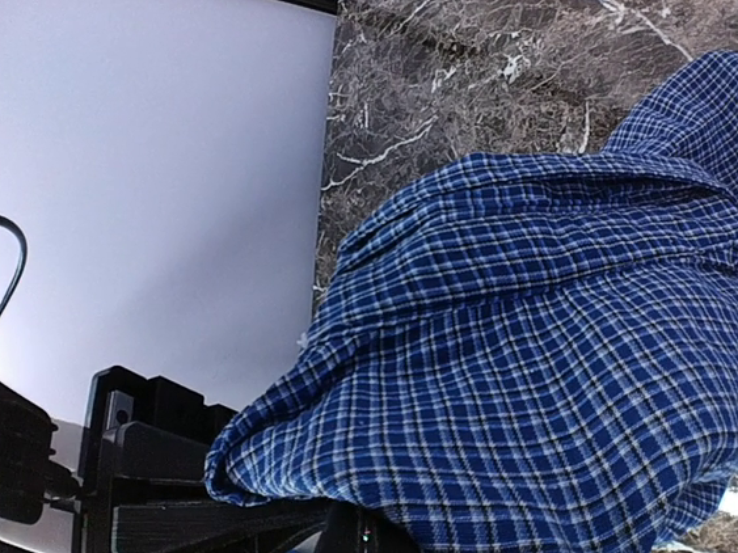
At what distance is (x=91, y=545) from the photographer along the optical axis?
108mm

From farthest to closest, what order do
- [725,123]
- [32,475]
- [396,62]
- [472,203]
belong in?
1. [396,62]
2. [725,123]
3. [472,203]
4. [32,475]

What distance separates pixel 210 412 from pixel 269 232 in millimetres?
553

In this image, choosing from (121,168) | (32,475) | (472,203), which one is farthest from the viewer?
(121,168)

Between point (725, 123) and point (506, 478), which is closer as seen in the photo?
point (506, 478)

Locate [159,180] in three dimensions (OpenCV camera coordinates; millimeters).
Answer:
(-315, -143, 613)

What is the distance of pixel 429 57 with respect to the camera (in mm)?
480

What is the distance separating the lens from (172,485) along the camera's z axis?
0.120 meters

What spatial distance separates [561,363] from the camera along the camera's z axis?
4.52 inches

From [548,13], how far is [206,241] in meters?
0.558

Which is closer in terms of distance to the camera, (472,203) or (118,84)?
(472,203)

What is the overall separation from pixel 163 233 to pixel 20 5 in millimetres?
450

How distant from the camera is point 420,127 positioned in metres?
0.499

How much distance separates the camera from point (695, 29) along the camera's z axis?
0.728 feet

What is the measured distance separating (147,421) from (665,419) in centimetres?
17.3

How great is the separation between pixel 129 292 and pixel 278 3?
540 mm

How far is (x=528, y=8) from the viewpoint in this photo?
350 millimetres

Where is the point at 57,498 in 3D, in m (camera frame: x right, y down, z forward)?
(-0.106, 0.077, 0.115)

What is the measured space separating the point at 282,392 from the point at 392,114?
0.491 metres

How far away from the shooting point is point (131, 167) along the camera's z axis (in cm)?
58.9

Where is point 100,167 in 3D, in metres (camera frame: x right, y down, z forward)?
(-0.396, -0.158, 0.565)

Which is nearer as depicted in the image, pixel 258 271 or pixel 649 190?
pixel 649 190

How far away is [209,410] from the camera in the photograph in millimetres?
179
